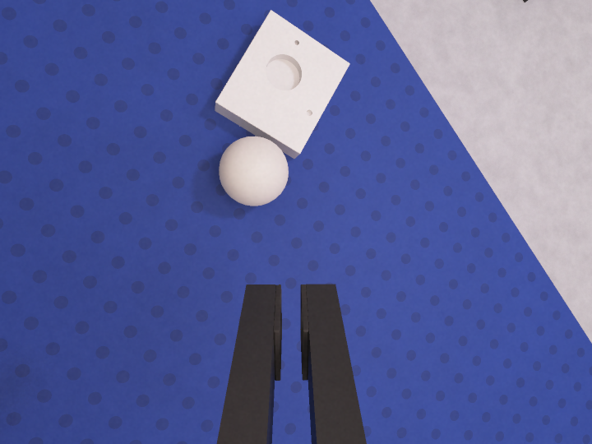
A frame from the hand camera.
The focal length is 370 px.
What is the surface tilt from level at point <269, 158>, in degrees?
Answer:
23
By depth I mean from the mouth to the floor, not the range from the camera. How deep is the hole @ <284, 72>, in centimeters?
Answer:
1.1
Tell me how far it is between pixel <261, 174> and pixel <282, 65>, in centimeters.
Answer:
13.5
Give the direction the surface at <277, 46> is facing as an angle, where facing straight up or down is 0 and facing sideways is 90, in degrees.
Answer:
0
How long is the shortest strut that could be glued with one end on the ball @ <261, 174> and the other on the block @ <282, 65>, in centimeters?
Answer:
0.8
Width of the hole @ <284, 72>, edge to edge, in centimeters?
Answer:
3.7
